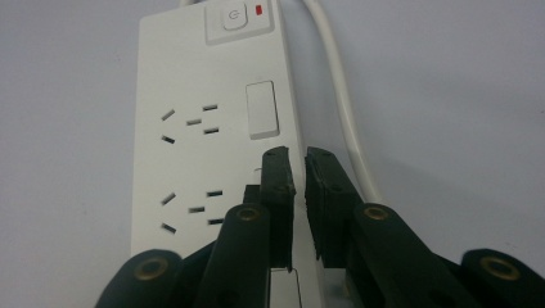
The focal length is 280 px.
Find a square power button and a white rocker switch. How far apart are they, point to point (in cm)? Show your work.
Square power button: at (239, 19), depth: about 15.3 cm
White rocker switch: at (260, 91), depth: about 13.9 cm
Difference in the image plane: about 4.4 cm
Depth difference = 15.3 - 13.9 = 1.4 cm
Straight-line distance = sqrt(difference in the image plane^2 + depth difference^2) = sqrt(4.4^2 + 1.4^2) = 4.6 cm
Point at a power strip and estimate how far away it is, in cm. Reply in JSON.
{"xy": [216, 112], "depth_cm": 14.1}
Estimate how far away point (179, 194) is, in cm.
13.3
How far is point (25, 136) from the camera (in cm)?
19.5
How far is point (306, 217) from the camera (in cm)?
9.5
